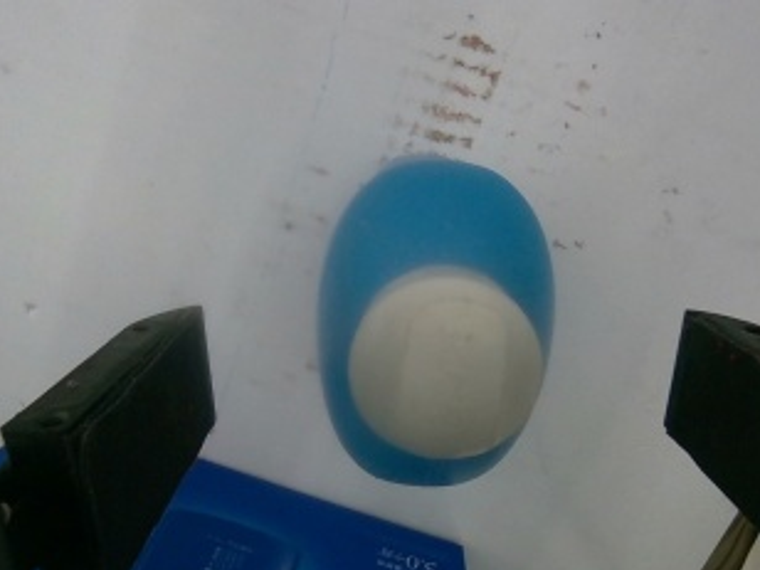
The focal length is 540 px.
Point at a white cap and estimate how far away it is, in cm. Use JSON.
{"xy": [447, 366], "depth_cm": 8.3}
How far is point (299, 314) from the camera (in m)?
0.289
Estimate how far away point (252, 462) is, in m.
0.310
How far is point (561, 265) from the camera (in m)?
0.281
